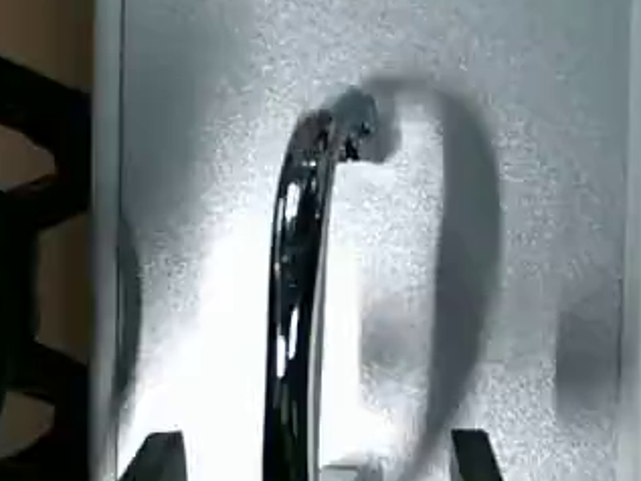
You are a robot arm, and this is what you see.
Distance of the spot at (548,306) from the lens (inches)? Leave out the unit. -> 7.0
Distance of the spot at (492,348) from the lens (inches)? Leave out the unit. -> 7.3
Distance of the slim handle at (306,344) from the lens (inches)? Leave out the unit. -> 5.9
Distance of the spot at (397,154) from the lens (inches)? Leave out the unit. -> 7.4
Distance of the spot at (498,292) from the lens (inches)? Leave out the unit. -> 7.2
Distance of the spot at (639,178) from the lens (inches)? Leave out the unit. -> 6.6
